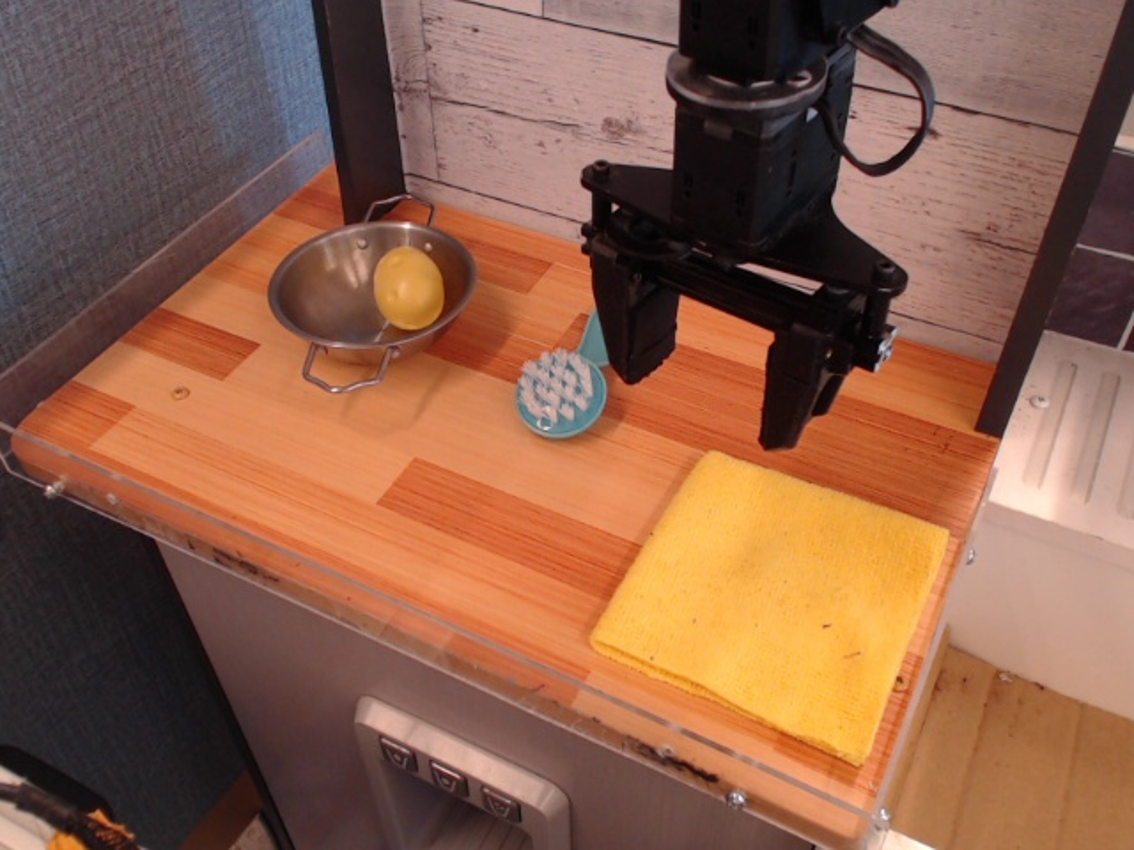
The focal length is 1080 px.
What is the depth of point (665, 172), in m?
0.323
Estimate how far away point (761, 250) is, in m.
0.290
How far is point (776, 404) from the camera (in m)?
0.309
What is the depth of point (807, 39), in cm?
25.7
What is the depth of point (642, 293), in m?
0.331
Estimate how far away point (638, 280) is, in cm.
32.3
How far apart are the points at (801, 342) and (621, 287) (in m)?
0.062
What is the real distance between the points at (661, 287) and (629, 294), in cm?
2.0
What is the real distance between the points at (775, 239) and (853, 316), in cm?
3.0
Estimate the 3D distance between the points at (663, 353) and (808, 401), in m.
0.070
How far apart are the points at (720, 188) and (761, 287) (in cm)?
3.7
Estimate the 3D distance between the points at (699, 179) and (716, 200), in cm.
0.7
